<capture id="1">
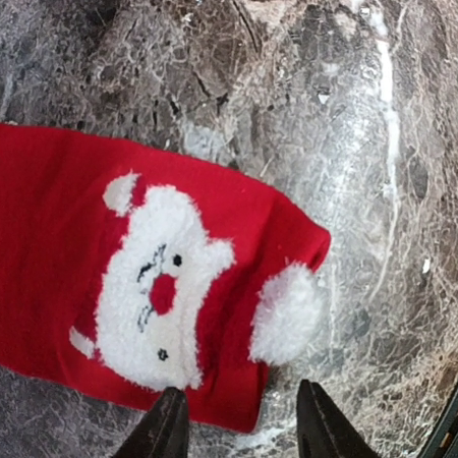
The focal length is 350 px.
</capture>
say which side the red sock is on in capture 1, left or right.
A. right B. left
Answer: B. left
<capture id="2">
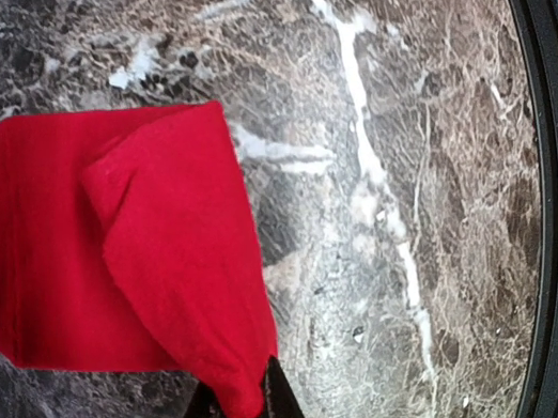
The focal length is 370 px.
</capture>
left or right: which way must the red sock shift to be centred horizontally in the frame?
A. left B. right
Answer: B. right
